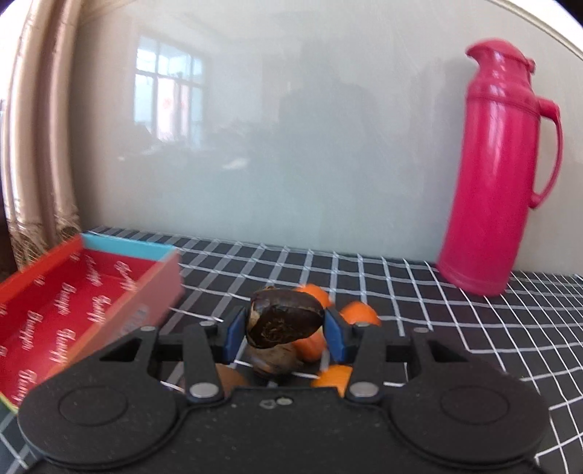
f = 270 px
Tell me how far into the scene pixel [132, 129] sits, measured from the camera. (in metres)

0.454 metres

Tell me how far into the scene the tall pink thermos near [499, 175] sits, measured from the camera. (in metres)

0.272 metres

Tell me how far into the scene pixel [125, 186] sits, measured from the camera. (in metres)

0.503 metres

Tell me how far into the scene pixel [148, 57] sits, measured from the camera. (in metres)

0.390 metres

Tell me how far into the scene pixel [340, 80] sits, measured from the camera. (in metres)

0.366 metres

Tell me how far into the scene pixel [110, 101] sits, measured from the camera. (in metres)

0.435 metres

